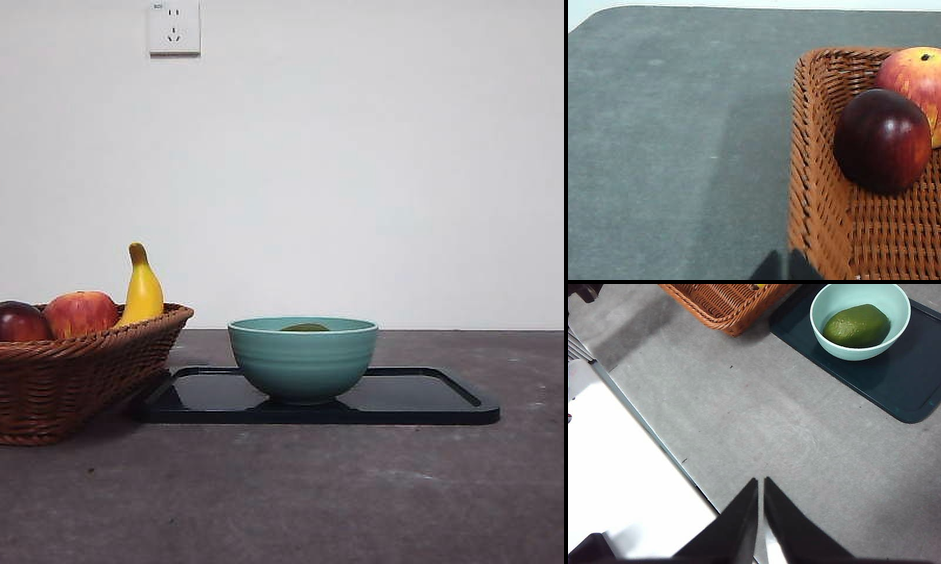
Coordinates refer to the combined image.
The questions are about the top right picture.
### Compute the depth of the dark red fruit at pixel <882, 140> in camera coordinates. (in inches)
11.3 in.

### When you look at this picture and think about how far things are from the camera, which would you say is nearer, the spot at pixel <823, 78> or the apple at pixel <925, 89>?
The apple at pixel <925, 89>.

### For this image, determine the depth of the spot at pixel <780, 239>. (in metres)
0.294 m.

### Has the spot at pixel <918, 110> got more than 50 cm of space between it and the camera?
No.

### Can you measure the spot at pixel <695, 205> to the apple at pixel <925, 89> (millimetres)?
179 mm.

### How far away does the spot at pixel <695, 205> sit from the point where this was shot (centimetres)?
32.5 cm.

